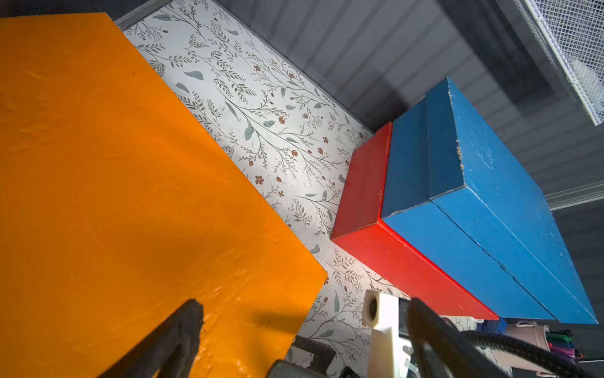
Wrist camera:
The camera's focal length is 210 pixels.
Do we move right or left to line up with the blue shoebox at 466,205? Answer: right
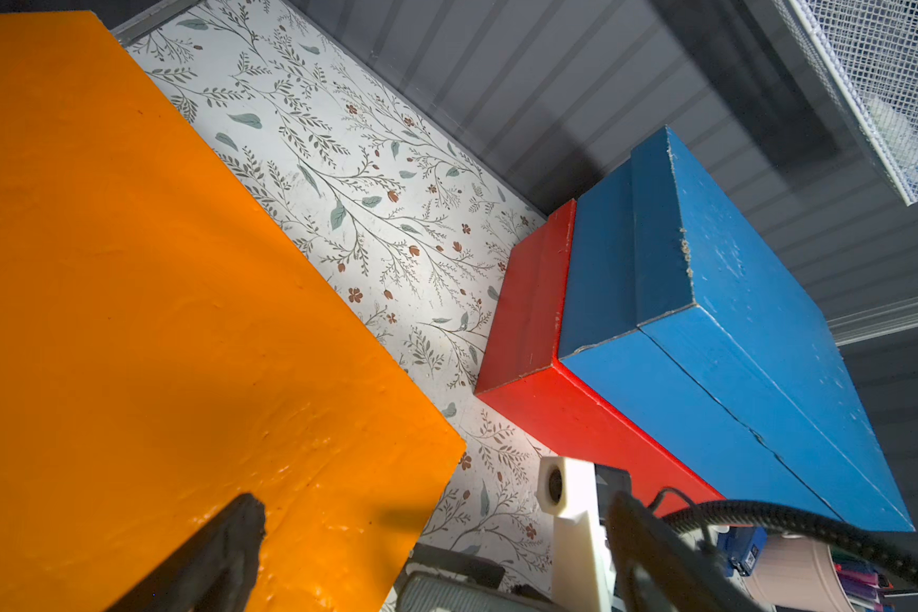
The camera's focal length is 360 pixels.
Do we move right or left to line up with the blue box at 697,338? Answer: right
